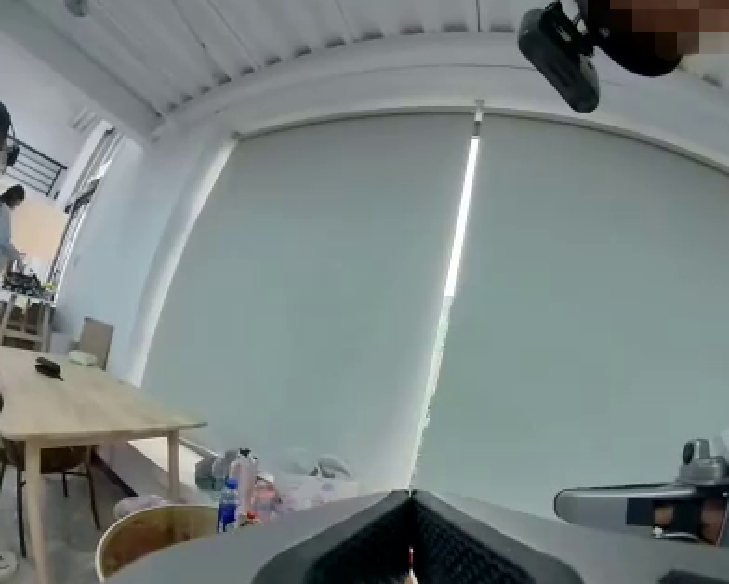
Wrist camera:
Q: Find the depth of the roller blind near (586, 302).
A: ~2.9 feet
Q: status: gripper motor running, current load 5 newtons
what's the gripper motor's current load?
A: the gripper motor's current load is 5 newtons.
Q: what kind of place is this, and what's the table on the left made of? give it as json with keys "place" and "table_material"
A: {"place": "indoor room", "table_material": "light wood"}
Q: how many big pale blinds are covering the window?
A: two blinds
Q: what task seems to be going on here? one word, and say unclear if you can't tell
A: unclear
